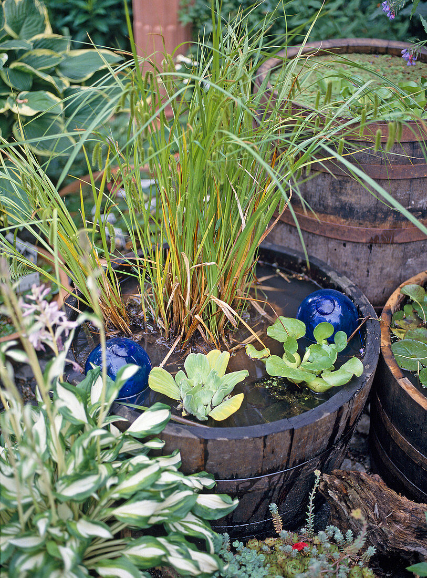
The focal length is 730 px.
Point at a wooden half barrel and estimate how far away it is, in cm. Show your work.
Pixel: (280, 441)
Opposite edges: (219, 531), (361, 293)
Span in the image = √((361 - 219)² + (531 - 293)²) = 277 px
Physical span ≈ 51.7 cm
Depth = focal length × physical span / span in the image = 730 × 51.7 / 277 = 136.2 cm
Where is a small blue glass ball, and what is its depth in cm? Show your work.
Pixel: (121, 359)
Opposite edges: (98, 345), (148, 383)
Span in the image = √((148 - 98)² + (383 - 345)²) = 63 px
Physical span ≈ 12.2 cm
Depth = focal length × physical span / span in the image = 730 × 12.2 / 63 = 141.4 cm
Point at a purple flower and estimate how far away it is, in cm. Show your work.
Pixel: (44, 320)
Opposite edges: (31, 287), (59, 350)
Span in the image = √((59 - 31)² + (350 - 287)²) = 69 px
Physical span ≈ 10.8 cm
Depth = focal length × physical span / span in the image = 730 × 10.8 / 69 = 114.3 cm
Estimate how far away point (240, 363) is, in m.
1.553
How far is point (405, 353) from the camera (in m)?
1.562
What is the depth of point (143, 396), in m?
1.453
